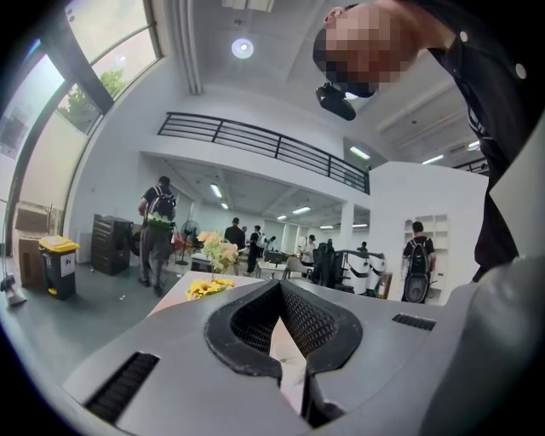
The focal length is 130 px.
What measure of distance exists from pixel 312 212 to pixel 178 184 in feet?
18.27

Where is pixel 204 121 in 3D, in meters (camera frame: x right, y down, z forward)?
(-1.800, -2.366, 2.525)

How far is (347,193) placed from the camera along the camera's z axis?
126.95 inches

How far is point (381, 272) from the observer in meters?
2.27

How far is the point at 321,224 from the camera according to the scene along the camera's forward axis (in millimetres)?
7524

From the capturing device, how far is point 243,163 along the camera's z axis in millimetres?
2507

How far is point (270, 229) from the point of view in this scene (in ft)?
22.62

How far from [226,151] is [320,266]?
276.5 cm

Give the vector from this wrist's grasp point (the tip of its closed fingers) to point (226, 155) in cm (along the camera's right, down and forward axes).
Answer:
(-105.4, -132.4, 232.5)

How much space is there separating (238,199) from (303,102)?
449.9 centimetres

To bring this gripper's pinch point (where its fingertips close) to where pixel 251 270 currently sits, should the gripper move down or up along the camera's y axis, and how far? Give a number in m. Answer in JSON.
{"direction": "down", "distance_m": 1.618}

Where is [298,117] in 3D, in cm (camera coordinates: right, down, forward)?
(63.5, -297.0, 330.5)

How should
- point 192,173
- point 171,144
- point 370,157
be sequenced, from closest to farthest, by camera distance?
point 171,144
point 192,173
point 370,157

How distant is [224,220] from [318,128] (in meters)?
5.74

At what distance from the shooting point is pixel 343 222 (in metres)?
3.26

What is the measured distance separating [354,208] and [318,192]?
1477mm

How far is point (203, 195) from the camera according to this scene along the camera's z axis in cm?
591.6

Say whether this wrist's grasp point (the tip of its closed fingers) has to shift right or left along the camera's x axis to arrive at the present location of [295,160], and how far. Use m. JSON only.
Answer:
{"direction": "right", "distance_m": 0.466}

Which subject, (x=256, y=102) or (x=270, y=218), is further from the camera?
(x=270, y=218)

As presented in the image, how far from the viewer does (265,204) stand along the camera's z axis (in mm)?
5631

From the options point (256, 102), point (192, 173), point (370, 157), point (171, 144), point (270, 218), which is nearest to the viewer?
point (171, 144)

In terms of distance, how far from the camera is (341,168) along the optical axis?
358.8 centimetres

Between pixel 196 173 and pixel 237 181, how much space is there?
1387 millimetres

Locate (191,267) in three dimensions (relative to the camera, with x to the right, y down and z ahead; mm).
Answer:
(-1657, 992, 2118)

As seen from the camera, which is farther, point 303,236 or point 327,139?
point 303,236

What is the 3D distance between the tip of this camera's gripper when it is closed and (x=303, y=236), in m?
7.30

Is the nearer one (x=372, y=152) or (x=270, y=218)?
(x=372, y=152)
